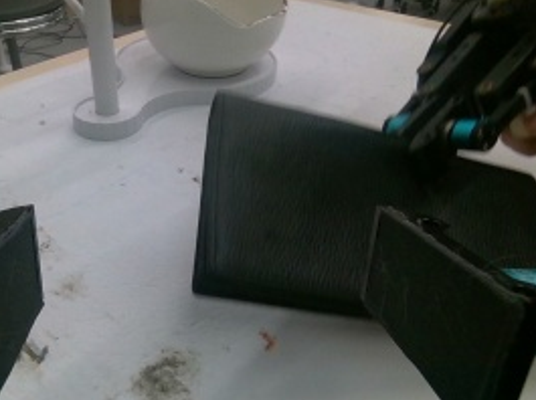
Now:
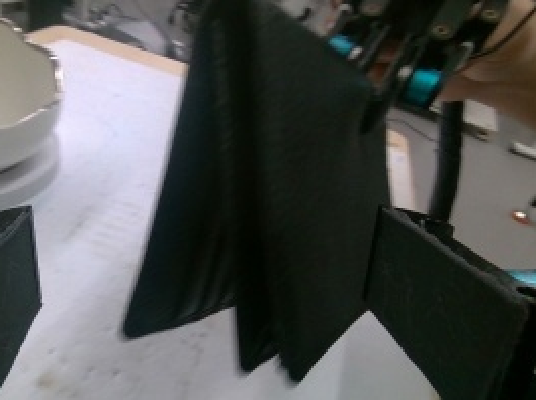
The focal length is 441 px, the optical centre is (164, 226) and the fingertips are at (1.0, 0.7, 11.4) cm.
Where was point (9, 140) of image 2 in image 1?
[244, 41]
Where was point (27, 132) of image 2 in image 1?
[258, 35]
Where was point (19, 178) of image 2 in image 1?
[244, 81]
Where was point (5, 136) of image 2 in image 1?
[242, 35]
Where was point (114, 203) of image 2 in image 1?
[324, 104]
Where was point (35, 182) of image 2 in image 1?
[257, 83]
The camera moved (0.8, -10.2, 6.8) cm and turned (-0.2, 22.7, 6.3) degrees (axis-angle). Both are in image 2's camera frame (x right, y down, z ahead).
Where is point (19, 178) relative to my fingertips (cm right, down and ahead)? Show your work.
Match in image 1: (244, 81)
Lens distortion: small
Corrected for the turn = (244, 81) rotated by (0.2, -22.7, -6.3) degrees = (50, 79)
Disparity in y = 79 - 178 = -99 px
Pixels from centre = 79 - 226 = -147 px
Depth = (focal length * move down - pixels from centre * move ahead) / disparity = (441 * (-10.2) - (-147) * 6.8) / (-99) = (-4498.2 - (-999.6)) / (-99) = -3498.6 / (-99) = 35.3 cm
Right of the camera = (x - centre x) * depth / focal length = (19 - 164) * 35.3 / 441 = -11.6 cm
Down from the camera = (y - centre y) * depth / focal length = (178 - 226) * 35.3 / 441 = -3.8 cm
Offset = (right, down, depth) - fingertips = (-11.6, -3.8, 35.3) - (1.0, 0.7, 11.4) = (-12.6, -4.5, 23.9) cm
Between the fingers? no
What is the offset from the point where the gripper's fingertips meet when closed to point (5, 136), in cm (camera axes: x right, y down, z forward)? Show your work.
Match in image 1: (242, 35)
Lens distortion: small
Corrected for the turn = (242, 35) rotated by (0.2, -22.7, -6.3) degrees = (43, 32)
Disparity in y = 32 - 136 = -104 px
Pixels from centre = 32 - 226 = -194 px
Depth = (focal length * move down - pixels from centre * move ahead) / disparity = (441 * (-10.2) - (-194) * 6.8) / (-104) = (-4498.2 - (-1319.2)) / (-104) = -3179 / (-104) = 30.6 cm
Right of the camera = (x - centre x) * depth / focal length = (5 - 164) * 30.6 / 441 = -11.0 cm
Down from the camera = (y - centre y) * depth / focal length = (136 - 226) * 30.6 / 441 = -6.2 cm
Offset = (right, down, depth) - fingertips = (-11.0, -6.2, 30.6) - (1.0, 0.7, 11.4) = (-12.0, -6.9, 19.2) cm
Between the fingers? no
